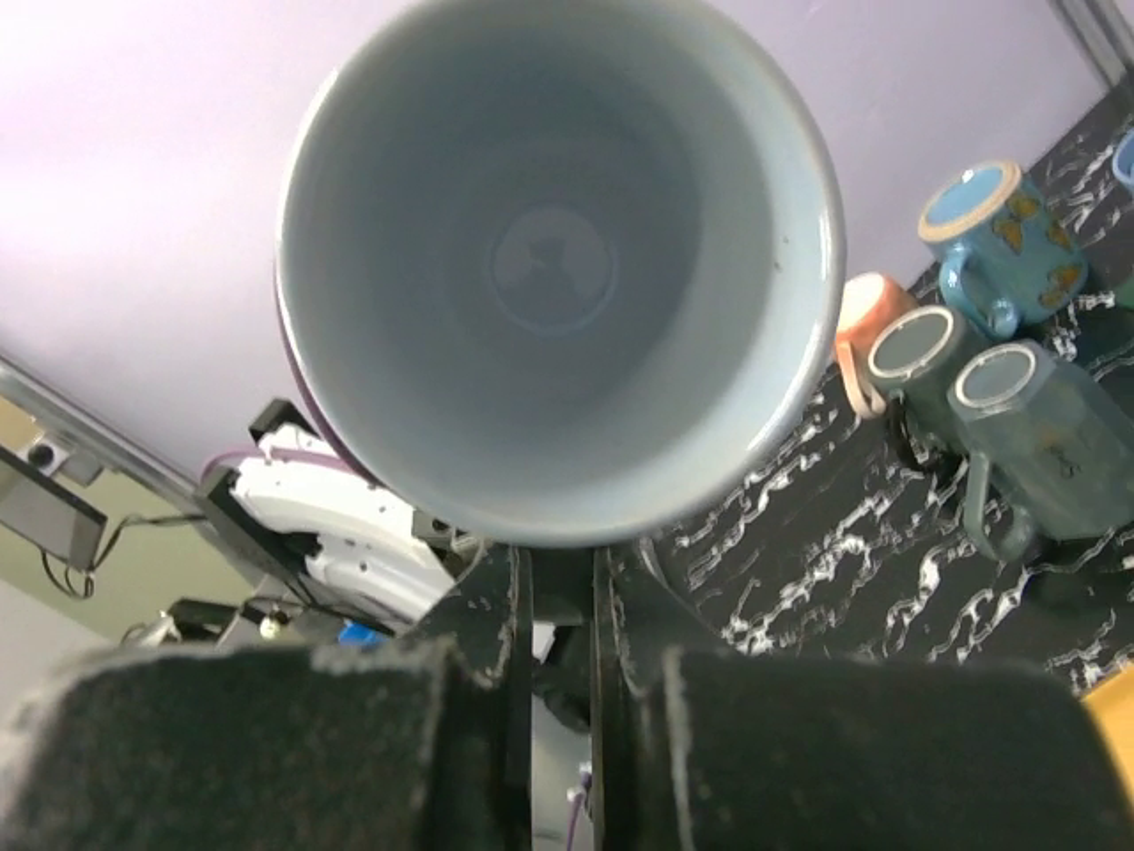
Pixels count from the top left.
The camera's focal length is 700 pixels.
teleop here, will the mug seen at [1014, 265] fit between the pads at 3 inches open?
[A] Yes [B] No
B
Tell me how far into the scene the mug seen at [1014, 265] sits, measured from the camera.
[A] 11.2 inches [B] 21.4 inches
B
